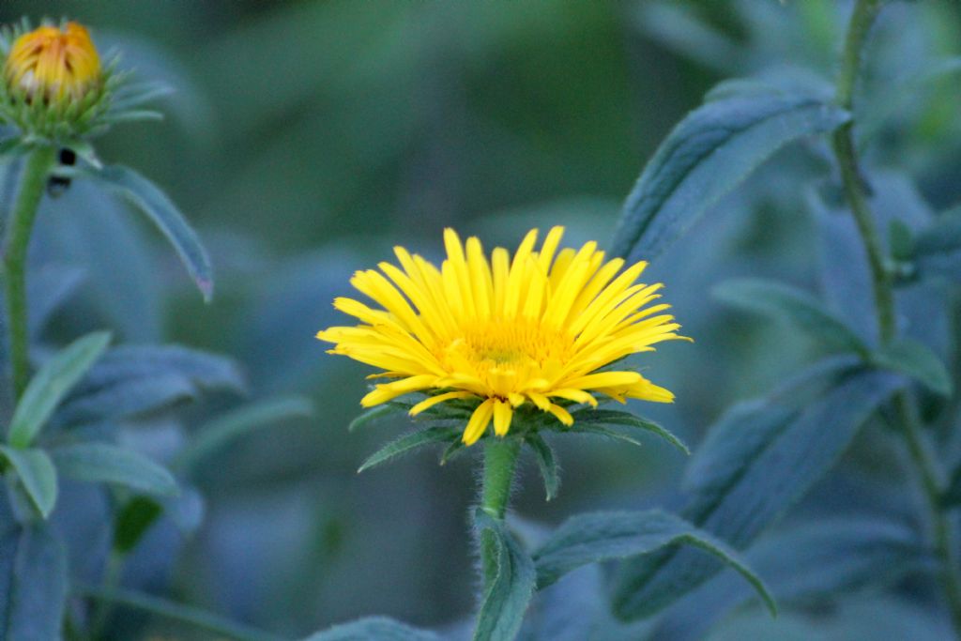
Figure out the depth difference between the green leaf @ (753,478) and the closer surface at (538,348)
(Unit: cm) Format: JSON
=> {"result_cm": 2.7}
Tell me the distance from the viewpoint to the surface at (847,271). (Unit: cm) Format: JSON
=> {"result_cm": 19.8}
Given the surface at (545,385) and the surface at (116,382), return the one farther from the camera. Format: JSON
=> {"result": "surface at (116,382)"}
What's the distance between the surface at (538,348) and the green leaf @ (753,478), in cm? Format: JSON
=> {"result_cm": 3.8}
